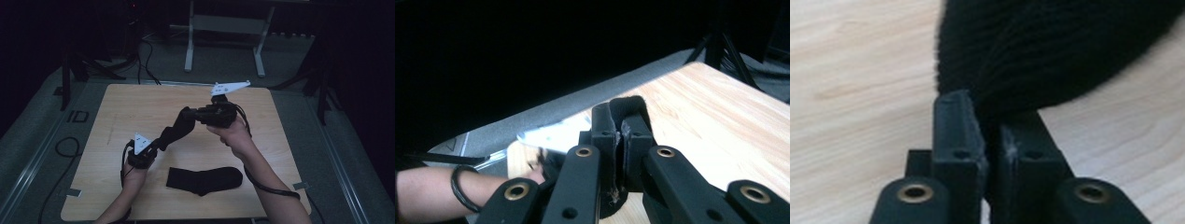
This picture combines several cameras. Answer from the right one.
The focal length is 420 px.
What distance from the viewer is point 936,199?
71 mm

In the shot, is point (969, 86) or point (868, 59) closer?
point (969, 86)

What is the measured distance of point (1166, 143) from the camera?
0.22 meters

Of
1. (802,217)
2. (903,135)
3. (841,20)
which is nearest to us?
(802,217)

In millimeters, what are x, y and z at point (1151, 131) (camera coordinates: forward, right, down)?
(227, 83, 10)

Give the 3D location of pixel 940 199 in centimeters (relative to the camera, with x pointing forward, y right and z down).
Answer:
(7.1, -0.8, 1.5)

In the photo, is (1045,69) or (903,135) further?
(903,135)

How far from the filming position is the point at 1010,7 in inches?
4.09

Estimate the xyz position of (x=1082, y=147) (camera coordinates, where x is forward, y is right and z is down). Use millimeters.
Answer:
(213, 46, 17)

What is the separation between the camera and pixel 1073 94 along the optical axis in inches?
3.81

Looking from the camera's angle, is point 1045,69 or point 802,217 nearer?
point 1045,69

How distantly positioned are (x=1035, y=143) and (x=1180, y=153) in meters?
0.16

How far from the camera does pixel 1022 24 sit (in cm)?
9.6

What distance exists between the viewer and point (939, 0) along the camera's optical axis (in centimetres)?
30.0

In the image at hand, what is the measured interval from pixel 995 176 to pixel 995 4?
44 mm

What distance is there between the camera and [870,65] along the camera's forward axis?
240mm

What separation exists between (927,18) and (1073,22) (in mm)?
206

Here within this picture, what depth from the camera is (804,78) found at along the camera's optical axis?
225 millimetres

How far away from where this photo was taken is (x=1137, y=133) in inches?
8.84

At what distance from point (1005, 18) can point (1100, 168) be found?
0.395ft

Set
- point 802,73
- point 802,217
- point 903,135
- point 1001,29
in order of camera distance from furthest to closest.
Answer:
point 802,73 → point 903,135 → point 802,217 → point 1001,29

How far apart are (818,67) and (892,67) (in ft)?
0.14

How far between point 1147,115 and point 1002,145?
0.544ft
